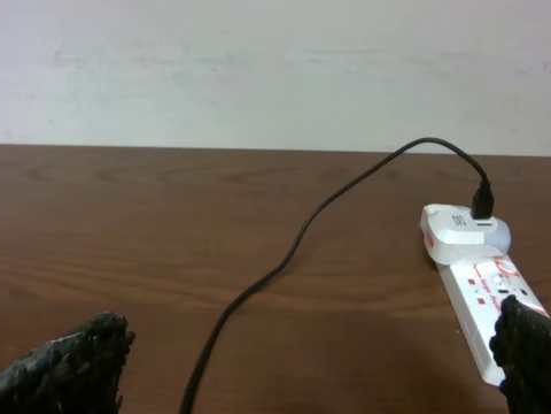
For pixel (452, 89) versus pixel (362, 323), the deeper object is pixel (452, 89).
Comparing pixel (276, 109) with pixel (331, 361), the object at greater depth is pixel (276, 109).
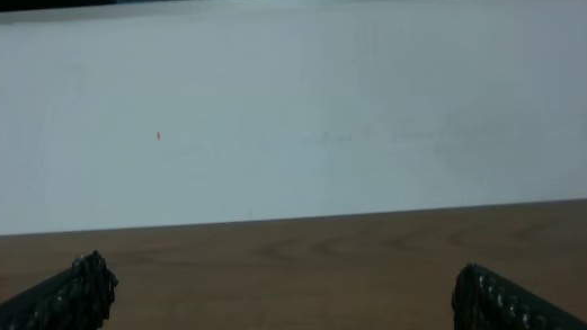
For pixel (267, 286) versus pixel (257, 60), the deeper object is pixel (257, 60).
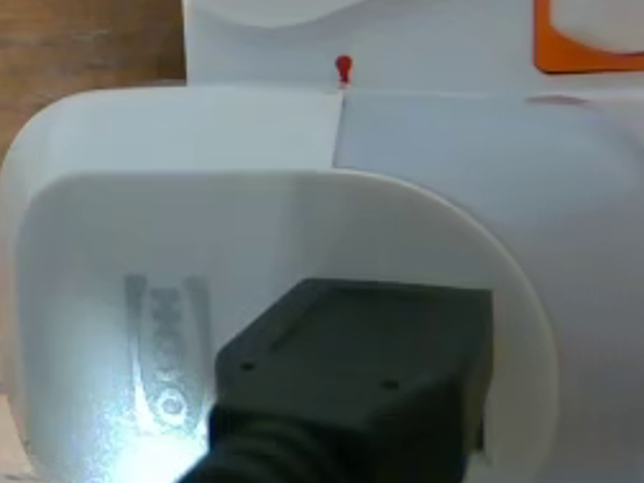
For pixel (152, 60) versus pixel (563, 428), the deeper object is pixel (152, 60).
